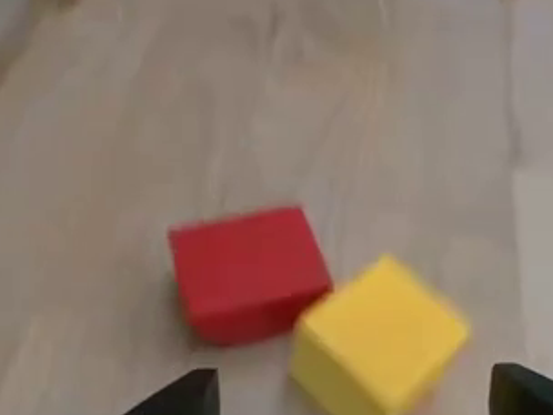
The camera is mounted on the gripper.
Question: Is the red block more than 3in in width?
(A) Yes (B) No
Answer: (B) No

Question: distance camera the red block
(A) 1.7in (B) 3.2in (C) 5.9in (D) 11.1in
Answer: (C) 5.9in

